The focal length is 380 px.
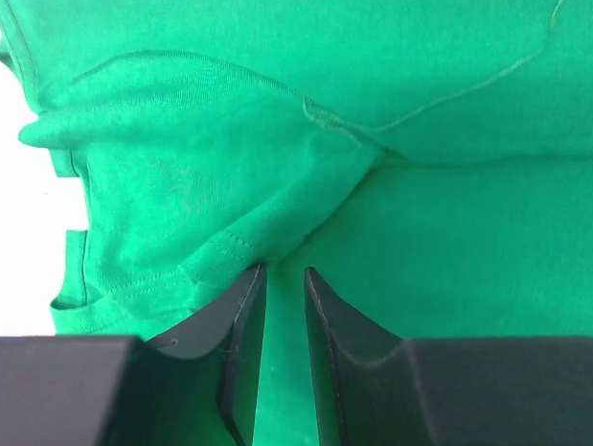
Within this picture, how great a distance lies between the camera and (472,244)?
0.415 feet

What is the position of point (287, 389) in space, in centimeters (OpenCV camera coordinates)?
(-0.4, 8.0, 17.9)

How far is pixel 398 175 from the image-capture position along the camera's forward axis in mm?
132

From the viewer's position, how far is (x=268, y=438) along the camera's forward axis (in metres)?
0.191

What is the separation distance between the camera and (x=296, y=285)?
160mm

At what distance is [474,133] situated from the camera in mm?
114

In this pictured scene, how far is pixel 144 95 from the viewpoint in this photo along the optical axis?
17.0cm

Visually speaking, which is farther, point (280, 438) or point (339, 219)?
point (280, 438)

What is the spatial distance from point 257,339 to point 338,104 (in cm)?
8.2

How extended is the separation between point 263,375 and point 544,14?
0.173 m

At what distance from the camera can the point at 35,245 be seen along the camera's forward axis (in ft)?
0.864

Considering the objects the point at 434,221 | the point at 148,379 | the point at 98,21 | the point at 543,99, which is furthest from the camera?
the point at 98,21

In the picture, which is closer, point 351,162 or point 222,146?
point 351,162

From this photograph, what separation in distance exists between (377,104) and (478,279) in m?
0.068

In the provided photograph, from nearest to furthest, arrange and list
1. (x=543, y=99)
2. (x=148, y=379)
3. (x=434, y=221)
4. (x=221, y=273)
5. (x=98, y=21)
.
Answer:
(x=148, y=379), (x=543, y=99), (x=434, y=221), (x=221, y=273), (x=98, y=21)

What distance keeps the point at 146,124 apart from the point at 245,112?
2.10 inches

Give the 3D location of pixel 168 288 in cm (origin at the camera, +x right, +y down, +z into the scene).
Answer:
(-6.8, 3.4, 19.5)

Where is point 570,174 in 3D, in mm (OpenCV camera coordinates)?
(79, -14, 110)

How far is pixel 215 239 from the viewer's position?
0.164 meters

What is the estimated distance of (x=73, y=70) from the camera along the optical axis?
19.6 centimetres

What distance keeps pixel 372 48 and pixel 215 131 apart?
2.82 inches

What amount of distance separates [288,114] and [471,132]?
0.064 metres

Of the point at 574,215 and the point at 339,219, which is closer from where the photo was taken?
the point at 574,215
